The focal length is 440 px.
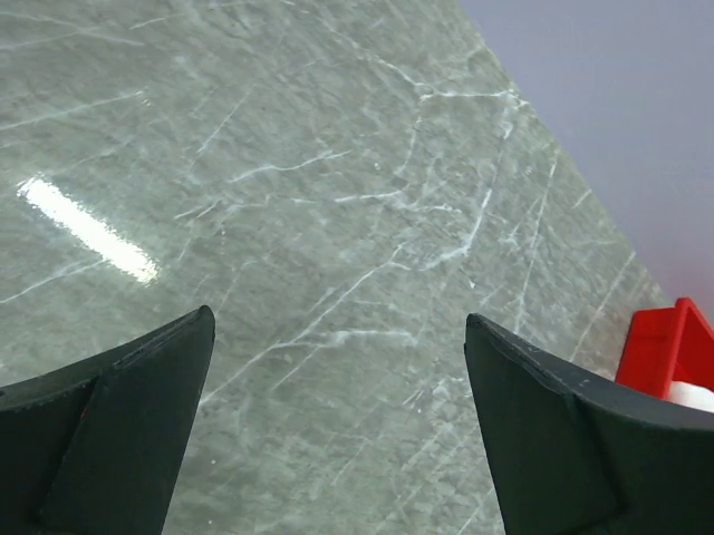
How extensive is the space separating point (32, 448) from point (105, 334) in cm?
27.4

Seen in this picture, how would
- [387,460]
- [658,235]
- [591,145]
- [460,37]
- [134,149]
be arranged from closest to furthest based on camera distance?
1. [134,149]
2. [387,460]
3. [460,37]
4. [591,145]
5. [658,235]

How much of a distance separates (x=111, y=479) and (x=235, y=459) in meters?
0.284

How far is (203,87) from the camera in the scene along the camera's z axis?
366 millimetres

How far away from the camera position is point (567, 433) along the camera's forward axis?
7.7cm

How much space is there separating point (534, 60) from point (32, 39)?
54.4cm

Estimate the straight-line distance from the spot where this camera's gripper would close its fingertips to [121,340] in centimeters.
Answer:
23.4

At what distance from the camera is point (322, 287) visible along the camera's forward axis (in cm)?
40.6

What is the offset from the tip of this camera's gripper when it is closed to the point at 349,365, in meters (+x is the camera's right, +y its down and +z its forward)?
(0.001, 0.071, 0.262)

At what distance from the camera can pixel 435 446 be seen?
1.494 ft

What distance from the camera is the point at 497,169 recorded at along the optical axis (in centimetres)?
55.6

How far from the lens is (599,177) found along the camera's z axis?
0.654m

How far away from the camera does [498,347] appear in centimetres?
11.5

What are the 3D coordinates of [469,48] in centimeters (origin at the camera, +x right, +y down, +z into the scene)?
(14.6, -28.4, 55.5)

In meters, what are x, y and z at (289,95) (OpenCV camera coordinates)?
(-0.062, -0.164, 0.408)

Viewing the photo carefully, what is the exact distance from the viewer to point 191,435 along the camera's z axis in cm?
33.1

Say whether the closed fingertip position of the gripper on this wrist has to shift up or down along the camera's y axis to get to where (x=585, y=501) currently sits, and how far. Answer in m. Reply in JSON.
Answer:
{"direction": "down", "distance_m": 0.021}

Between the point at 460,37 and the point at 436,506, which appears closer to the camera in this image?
the point at 436,506

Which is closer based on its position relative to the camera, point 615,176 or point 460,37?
point 460,37

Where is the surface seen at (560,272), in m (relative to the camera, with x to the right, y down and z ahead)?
(0.286, 0.003, 0.606)

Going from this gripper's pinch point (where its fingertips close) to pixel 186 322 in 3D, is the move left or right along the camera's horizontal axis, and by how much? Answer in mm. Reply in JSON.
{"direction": "left", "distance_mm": 45}

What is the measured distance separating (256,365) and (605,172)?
578 mm

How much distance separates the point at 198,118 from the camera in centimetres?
36.0

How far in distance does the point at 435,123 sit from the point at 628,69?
0.803ft

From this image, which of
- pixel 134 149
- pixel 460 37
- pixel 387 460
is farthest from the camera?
pixel 460 37

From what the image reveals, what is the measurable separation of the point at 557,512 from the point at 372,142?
41.3 cm

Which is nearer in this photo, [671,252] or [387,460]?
[387,460]
